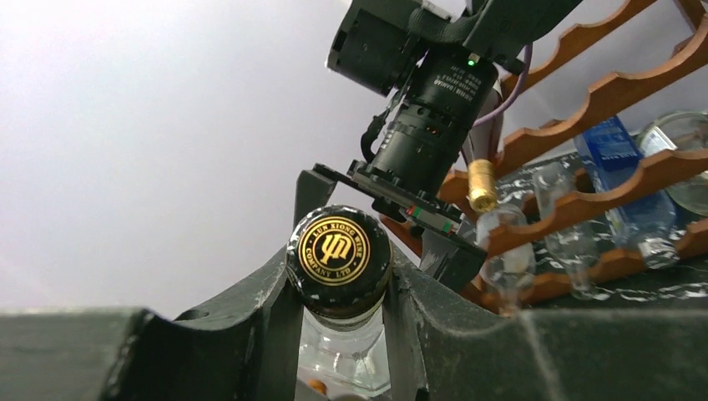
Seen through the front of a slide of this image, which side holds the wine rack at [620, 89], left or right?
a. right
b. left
a
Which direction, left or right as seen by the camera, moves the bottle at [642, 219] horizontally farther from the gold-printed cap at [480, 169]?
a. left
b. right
b
